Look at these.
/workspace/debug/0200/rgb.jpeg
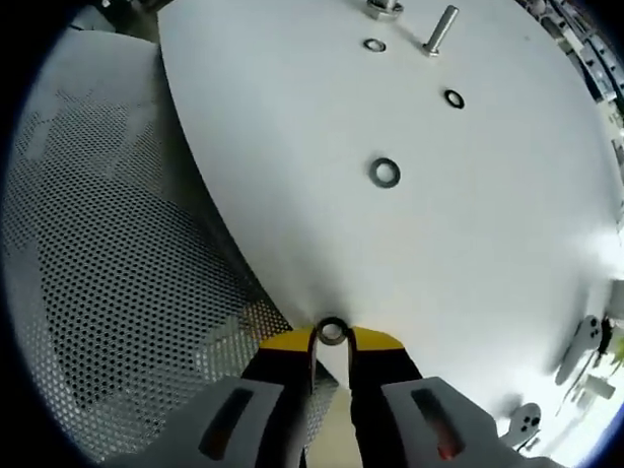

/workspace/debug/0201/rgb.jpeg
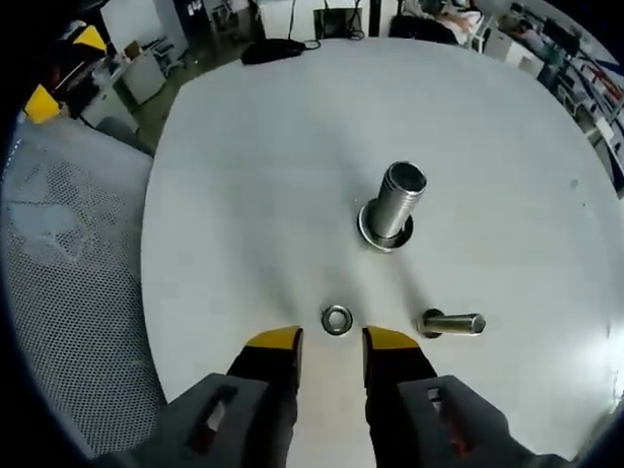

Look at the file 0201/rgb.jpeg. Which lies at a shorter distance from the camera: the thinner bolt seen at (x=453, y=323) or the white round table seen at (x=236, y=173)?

The thinner bolt

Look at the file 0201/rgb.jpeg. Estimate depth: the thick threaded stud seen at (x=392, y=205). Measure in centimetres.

About 9.6 cm

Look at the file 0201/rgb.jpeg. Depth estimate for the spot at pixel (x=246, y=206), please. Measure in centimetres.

About 16.3 cm

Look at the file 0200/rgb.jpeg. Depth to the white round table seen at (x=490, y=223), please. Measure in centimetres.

About 11.7 cm

